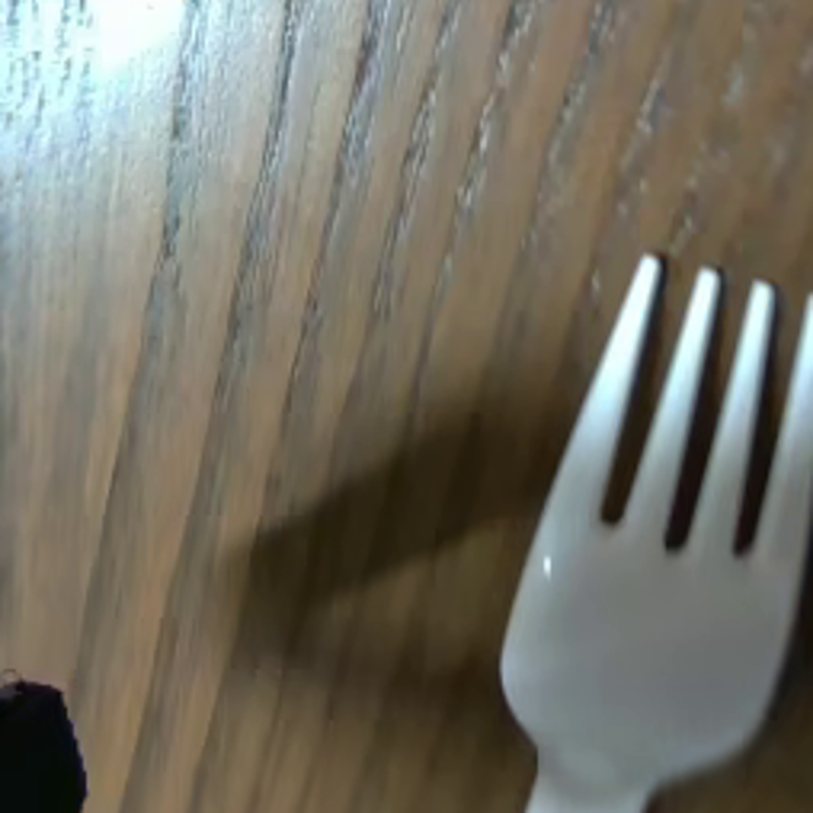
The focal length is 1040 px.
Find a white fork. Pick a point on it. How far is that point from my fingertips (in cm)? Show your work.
Where the fingertips would meet: pixel (534, 744), depth ≈ 9.5 cm
White fork: pixel (657, 596), depth ≈ 10.3 cm
Forward = object depth - fingertip depth = 10.3 - 9.5 = 0.8 cm
Right of the fingertips ≈ 1.2 cm
Down from the fingertips ≈ -1.2 cm
Total distance = √(forward² + right² + down²) = √(0.8² + 1.2² + (-1.2)²) = 1.9 cm
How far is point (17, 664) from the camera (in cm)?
12.0
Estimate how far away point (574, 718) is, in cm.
11.0
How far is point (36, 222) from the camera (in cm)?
9.7
